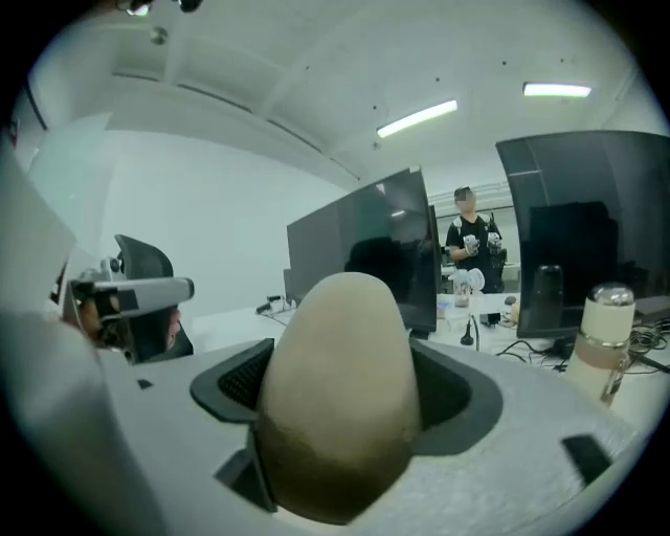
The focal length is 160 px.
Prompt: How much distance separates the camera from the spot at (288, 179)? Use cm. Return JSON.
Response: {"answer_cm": 221.7}

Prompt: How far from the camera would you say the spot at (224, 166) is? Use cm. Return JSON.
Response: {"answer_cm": 152.5}

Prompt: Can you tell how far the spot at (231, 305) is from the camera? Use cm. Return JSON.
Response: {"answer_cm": 153.2}

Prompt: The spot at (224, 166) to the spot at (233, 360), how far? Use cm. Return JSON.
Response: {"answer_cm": 233.4}

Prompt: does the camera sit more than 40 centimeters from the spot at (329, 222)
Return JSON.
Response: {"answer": true}

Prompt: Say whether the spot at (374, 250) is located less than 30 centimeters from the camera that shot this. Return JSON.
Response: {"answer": false}

